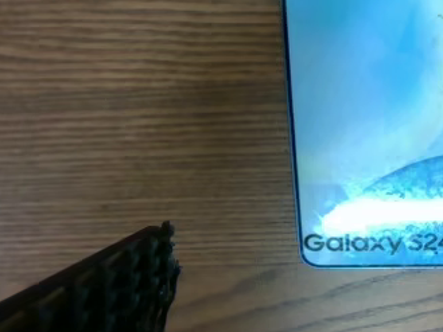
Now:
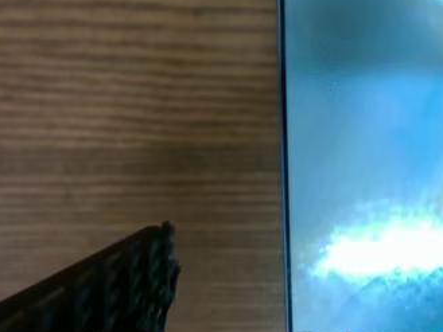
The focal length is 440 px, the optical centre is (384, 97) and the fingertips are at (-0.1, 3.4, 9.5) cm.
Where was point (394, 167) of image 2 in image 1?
[378, 96]
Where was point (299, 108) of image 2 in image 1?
[299, 49]
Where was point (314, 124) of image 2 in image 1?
[312, 62]
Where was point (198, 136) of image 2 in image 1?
[218, 74]
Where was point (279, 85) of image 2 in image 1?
[282, 30]
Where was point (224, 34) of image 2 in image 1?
out of view
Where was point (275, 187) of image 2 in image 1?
[282, 116]
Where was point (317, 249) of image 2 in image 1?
[319, 167]
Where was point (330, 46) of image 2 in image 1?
out of view
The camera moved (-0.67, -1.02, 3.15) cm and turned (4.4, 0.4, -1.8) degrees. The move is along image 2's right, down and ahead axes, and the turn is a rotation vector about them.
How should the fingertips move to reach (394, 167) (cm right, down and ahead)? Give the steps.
Same point in image 1: (378, 96)
Lens distortion: small
Corrected for the turn = (378, 96) rotated by (-4.4, -0.4, 1.8) degrees = (374, 130)
Disparity in y = 130 - 167 = -37 px
Pixels from centre = 130 - 97 = 33 px
Depth = (focal length * move down - pixels from centre * move ahead) / disparity = (440 * (-1.02) - 33 * 3.15) / (-37) = (-448.8 - 103.95) / (-37) = -552.75 / (-37) = 14.9 cm
Right of the camera = (x - centre x) * depth / focal length = (394 - 384) * 14.9 / 440 = 0.3 cm
Down from the camera = (y - centre y) * depth / focal length = (167 - 97) * 14.9 / 440 = 2.4 cm
From the fingertips = (right, down, depth) - fingertips = (0.3, 2.4, 14.9) - (-0.1, 3.4, 9.5) = (0.4, -1.0, 5.4) cm
Would the fingertips close on that exact spot? no
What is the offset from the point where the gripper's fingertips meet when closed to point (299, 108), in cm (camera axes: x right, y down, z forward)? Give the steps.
Same point in image 1: (299, 49)
Lens distortion: small
Corrected for the turn = (299, 49) rotated by (-4.4, -0.4, 1.8) degrees = (297, 80)
Disparity in y = 80 - 108 = -28 px
Pixels from centre = 80 - 97 = -17 px
Depth = (focal length * move down - pixels from centre * move ahead) / disparity = (440 * (-1.02) - (-17) * 3.15) / (-28) = (-448.8 - (-53.55)) / (-28) = -395.25 / (-28) = 14.1 cm
Right of the camera = (x - centre x) * depth / focal length = (299 - 384) * 14.1 / 440 = -2.7 cm
Down from the camera = (y - centre y) * depth / focal length = (108 - 97) * 14.1 / 440 = 0.4 cm
From the fingertips = (right, down, depth) - fingertips = (-2.7, 0.4, 14.1) - (-0.1, 3.4, 9.5) = (-2.6, -3.0, 4.6) cm
Would the fingertips close on that exact spot? no
